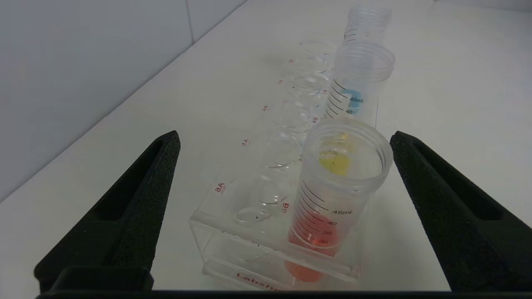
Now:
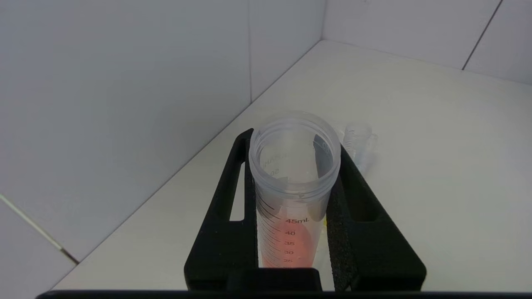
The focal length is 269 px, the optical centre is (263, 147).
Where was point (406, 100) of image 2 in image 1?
[385, 32]
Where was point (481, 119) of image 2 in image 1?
[472, 44]
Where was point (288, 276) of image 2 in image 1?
on the gripper
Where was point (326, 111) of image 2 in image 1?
[295, 47]
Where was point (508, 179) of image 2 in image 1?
[528, 100]
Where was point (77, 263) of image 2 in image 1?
out of view
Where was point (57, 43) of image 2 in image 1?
out of view
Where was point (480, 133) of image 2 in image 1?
[477, 58]
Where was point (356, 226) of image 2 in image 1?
on the gripper
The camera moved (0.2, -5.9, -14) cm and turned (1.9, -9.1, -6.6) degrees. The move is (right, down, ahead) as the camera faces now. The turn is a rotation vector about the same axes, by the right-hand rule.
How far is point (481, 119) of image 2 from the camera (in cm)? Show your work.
Same point in image 1: (472, 44)
Lens distortion: small
With the camera's turn undone = (472, 44) rotated by (-1.9, 9.1, 6.6) degrees = (560, 69)
Parallax in x = 560 - 481 = 79 px
Pixels from centre = 560 - 263 = 297 px
Depth = (focal length * move right - pixels from centre * move ahead) / parallax = (269 * 0.2 - 297 * (-14)) / 79 = (53.8 - (-4158)) / 79 = 4211.8 / 79 = 53.3 cm
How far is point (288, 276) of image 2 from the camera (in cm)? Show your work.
Same point in image 1: it moves with the camera, so can't triangulate
Depth by eye: about 6.0 cm
